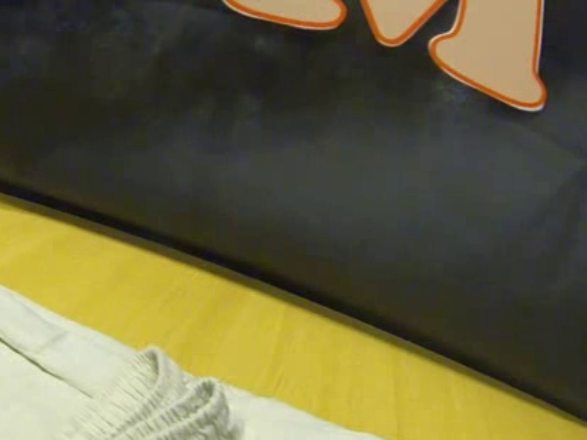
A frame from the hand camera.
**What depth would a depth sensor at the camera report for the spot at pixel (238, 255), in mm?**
~555 millimeters.

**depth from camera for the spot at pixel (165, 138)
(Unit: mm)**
~497 millimeters.

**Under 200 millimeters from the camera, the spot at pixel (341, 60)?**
Nope.

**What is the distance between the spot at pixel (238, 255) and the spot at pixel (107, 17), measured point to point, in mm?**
~354 millimeters.

